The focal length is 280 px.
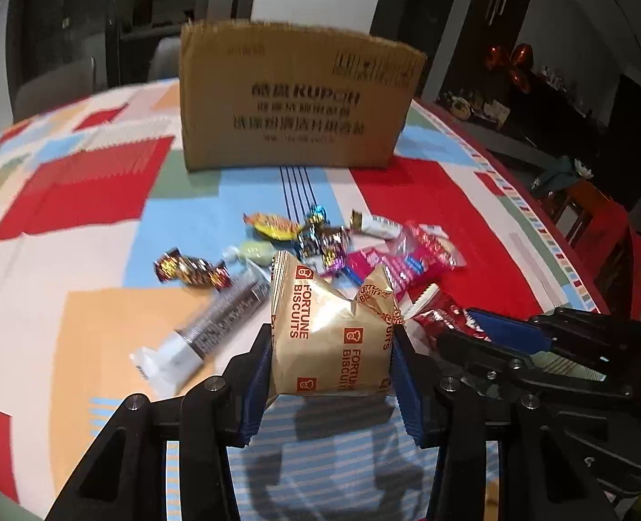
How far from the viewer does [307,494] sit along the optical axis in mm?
109

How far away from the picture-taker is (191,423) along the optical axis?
59 mm

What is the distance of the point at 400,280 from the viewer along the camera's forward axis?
7.49 inches

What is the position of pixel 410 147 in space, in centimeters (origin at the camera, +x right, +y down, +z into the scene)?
(13.7, -17.4, 39.2)

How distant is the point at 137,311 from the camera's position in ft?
0.52

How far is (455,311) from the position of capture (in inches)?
5.63

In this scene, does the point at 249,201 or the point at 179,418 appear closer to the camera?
the point at 179,418

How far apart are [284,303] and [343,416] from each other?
0.09 m

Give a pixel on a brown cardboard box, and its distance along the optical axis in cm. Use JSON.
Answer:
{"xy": [299, 100], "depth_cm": 23.0}

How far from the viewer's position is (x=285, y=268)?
0.11 meters

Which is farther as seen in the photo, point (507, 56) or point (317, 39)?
point (507, 56)

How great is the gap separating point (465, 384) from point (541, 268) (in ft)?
0.96

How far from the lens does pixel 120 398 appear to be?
12.0cm

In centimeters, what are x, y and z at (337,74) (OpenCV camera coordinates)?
(1.4, -16.8, 21.4)

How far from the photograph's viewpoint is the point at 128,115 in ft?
1.16

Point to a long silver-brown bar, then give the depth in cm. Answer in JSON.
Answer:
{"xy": [217, 329], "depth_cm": 15.2}

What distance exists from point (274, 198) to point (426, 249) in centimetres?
14.2

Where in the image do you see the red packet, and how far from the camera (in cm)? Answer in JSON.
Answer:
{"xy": [444, 315], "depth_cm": 14.2}

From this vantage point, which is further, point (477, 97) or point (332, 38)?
point (477, 97)

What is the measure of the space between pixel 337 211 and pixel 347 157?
8.1 centimetres
